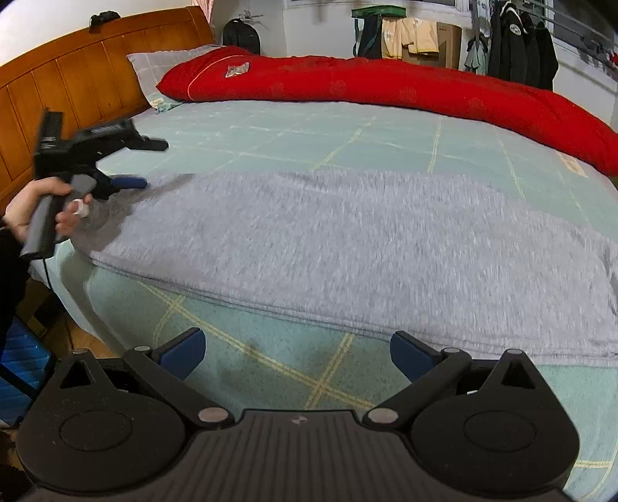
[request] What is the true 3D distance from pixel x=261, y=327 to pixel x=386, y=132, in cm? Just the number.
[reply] 51.9
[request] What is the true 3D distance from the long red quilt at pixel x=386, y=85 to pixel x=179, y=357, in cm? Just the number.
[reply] 87.0
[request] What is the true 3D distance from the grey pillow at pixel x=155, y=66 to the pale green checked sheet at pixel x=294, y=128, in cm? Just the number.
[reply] 105.4
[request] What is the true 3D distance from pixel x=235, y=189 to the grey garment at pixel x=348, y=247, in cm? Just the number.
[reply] 19.7
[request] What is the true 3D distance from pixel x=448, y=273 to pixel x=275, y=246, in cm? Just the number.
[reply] 18.0
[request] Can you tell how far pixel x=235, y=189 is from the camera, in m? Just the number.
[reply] 0.401
